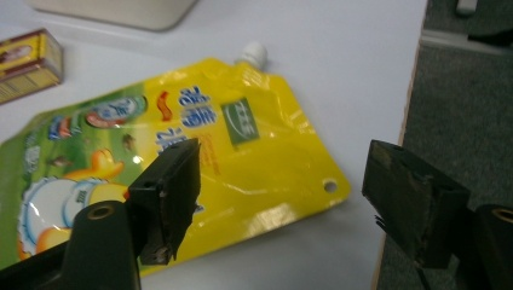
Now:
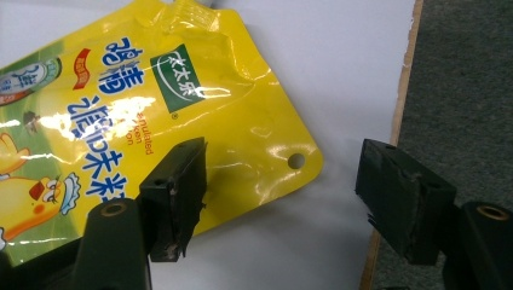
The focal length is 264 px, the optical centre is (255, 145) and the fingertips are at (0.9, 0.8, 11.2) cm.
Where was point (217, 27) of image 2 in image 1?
[267, 86]
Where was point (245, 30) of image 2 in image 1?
[289, 91]
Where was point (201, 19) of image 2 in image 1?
[256, 80]
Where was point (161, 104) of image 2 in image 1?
[227, 139]
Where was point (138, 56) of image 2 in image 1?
[208, 101]
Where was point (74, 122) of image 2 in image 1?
[160, 146]
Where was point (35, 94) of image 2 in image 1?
[132, 122]
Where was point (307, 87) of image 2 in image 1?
[335, 138]
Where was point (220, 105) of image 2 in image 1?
[271, 144]
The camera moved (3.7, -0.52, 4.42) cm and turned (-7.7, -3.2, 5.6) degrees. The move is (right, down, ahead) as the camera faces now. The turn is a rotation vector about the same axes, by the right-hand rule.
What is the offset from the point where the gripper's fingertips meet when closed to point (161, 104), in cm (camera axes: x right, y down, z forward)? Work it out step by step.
Same point in image 1: (227, 139)
Lens distortion: small
Corrected for the turn = (227, 139) rotated by (7.7, 3.2, -5.6) degrees = (239, 105)
Parallax in x = 239 - 161 = 78 px
Pixels from centre = 239 - 255 = -16 px
Depth = (focal length * move right - pixels from centre * move ahead) / parallax = (264 * 3.7 - (-16) * 4.42) / 78 = (976.8 - (-70.72)) / 78 = 1047.52 / 78 = 13.4 cm
Right of the camera = (x - centre x) * depth / focal length = (161 - 255) * 13.4 / 264 = -4.8 cm
Down from the camera = (y - centre y) * depth / focal length = (104 - 145) * 13.4 / 264 = -2.1 cm
Offset = (right, down, depth) - fingertips = (-4.8, -2.1, 13.4) - (0.9, 0.8, 11.2) = (-5.7, -2.9, 2.2) cm
If I closed now, would that point be between the fingertips? no
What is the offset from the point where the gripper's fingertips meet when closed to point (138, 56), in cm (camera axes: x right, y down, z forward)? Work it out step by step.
Same point in image 1: (208, 101)
Lens distortion: small
Corrected for the turn = (208, 101) rotated by (7.7, 3.2, -5.6) degrees = (216, 68)
Parallax in x = 216 - 138 = 78 px
Pixels from centre = 216 - 255 = -39 px
Depth = (focal length * move right - pixels from centre * move ahead) / parallax = (264 * 3.7 - (-39) * 4.42) / 78 = (976.8 - (-172.38)) / 78 = 1149.18 / 78 = 14.7 cm
Right of the camera = (x - centre x) * depth / focal length = (138 - 255) * 14.7 / 264 = -6.5 cm
Down from the camera = (y - centre y) * depth / focal length = (56 - 145) * 14.7 / 264 = -5.0 cm
Offset = (right, down, depth) - fingertips = (-6.5, -5.0, 14.7) - (0.9, 0.8, 11.2) = (-7.4, -5.8, 3.5) cm
If I closed now, would that point be between the fingertips? no
